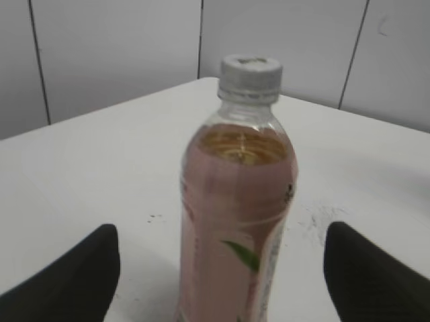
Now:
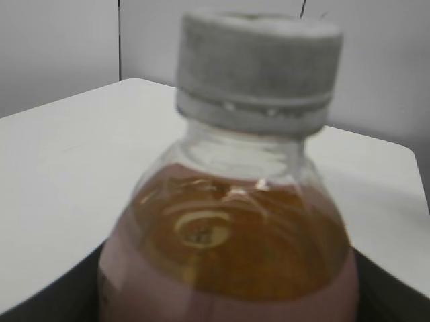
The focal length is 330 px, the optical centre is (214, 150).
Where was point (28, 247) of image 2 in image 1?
[131, 192]
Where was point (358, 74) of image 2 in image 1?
[417, 74]
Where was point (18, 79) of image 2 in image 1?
[121, 75]
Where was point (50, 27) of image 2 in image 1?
[146, 33]
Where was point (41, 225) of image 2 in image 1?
[139, 179]
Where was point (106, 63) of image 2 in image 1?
[187, 62]
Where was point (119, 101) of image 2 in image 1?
[196, 94]
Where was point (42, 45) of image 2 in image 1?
[140, 48]
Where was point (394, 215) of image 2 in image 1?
[427, 201]
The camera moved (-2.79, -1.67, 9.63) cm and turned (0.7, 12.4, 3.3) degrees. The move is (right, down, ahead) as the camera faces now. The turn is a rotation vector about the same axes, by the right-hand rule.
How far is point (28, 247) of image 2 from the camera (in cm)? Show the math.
In image 1: (131, 192)
Lens distortion: small
Without the rotation = (131, 192) rotated by (-0.7, -12.4, -3.3) degrees = (52, 207)
Shift in y = 207 - 247 = -40 px
Pixels from centre = 207 - 150 = 57 px
Depth = (focal length * move down - pixels from centre * move ahead) / shift = (330 * (-1.67) - 57 * 9.63) / (-40) = (-551.1 - 548.91) / (-40) = -1100.01 / (-40) = 27.5 cm
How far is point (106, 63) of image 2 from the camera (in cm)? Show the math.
In image 1: (187, 62)
Lens distortion: small
Without the rotation = (187, 62) rotated by (-0.7, -12.4, -3.3) degrees = (108, 66)
Shift in y = 66 - 63 = 3 px, too small to triangulate
Depth by eye: about 75.8 cm
